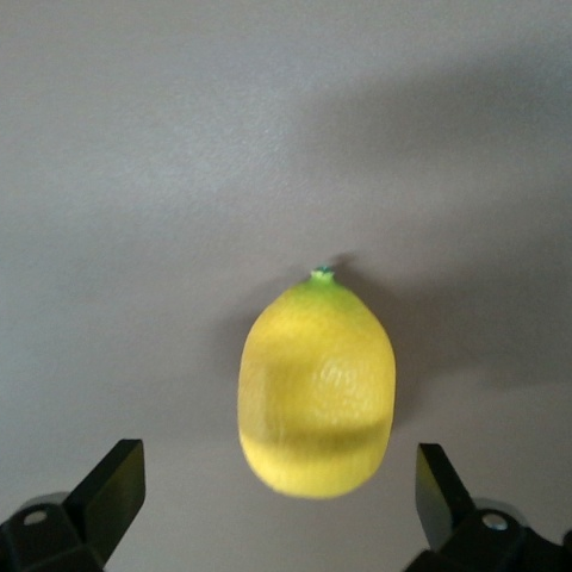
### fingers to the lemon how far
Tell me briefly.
The gap between the jaw tips and the lemon is about 37 mm.

